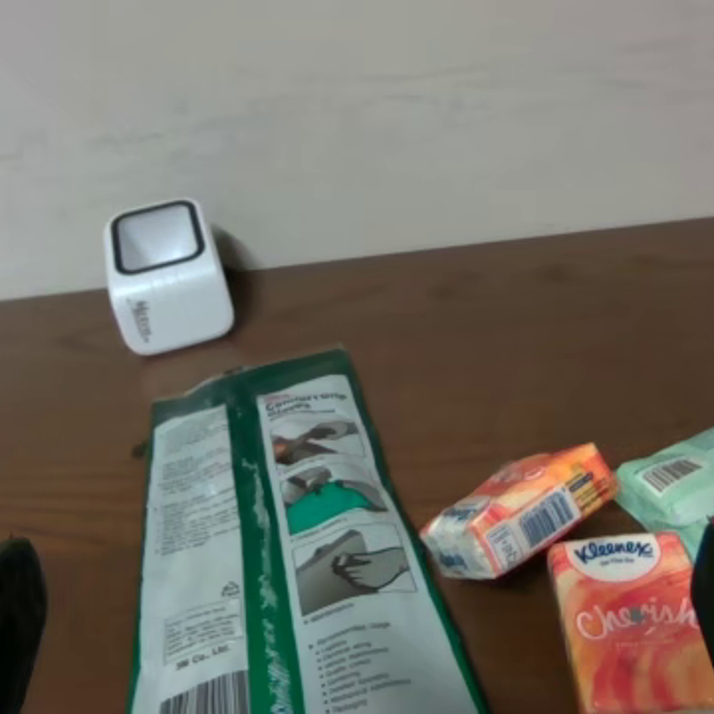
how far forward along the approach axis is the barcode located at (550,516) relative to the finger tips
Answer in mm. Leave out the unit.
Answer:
139
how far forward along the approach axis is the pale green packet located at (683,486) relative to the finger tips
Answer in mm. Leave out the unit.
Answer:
167
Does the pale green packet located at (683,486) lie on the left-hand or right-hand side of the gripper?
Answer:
right
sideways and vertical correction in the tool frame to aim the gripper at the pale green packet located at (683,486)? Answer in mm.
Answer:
right 146 and down 103
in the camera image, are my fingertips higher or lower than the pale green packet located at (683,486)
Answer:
lower
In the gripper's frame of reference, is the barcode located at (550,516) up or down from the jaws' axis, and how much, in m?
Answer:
down 0.097
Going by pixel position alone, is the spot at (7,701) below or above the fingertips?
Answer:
below
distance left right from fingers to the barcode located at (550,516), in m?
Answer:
right 0.078
